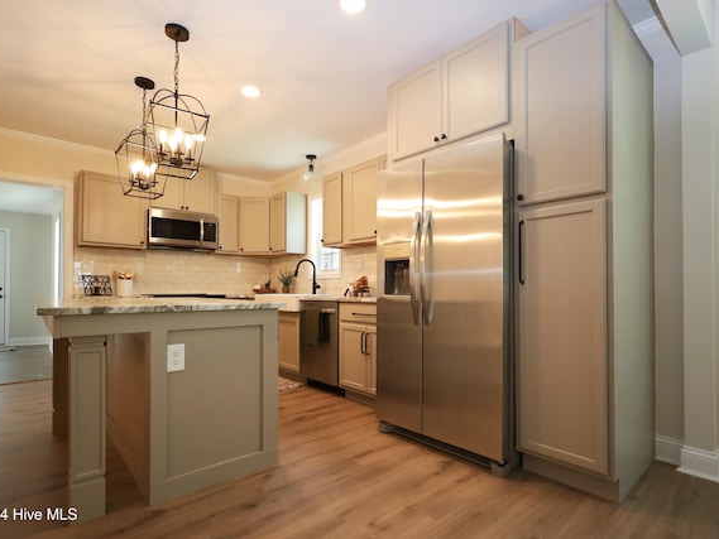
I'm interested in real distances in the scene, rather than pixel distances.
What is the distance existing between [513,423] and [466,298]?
71 cm

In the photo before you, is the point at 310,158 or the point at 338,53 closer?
the point at 338,53

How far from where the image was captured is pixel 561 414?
6.83 ft

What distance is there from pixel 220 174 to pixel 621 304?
520cm

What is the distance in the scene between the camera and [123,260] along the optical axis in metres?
5.04

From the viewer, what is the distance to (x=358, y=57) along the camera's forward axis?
2997mm

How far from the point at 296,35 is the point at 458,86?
110 cm

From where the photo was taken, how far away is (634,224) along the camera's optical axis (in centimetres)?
219

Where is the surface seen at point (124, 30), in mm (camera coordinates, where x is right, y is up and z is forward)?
(-1479, 1504, 2692)

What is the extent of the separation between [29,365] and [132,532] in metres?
5.11

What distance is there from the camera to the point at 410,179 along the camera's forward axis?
107 inches

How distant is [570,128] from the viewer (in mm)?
2090

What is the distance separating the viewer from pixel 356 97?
363 cm

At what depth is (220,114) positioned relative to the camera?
397 centimetres

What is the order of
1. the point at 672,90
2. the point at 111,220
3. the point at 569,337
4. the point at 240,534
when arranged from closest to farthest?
the point at 240,534 < the point at 569,337 < the point at 672,90 < the point at 111,220

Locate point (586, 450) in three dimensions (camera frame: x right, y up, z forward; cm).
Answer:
(107, -85, 198)

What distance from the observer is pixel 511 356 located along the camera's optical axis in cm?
227

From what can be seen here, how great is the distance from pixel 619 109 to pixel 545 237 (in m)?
0.70

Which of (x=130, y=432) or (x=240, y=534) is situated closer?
(x=240, y=534)

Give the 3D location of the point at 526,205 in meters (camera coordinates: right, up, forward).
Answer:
(0.90, 0.35, 2.25)

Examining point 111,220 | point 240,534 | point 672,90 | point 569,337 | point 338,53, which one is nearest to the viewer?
point 240,534

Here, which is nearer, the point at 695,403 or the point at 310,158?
the point at 695,403

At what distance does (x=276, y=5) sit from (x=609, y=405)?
9.04ft
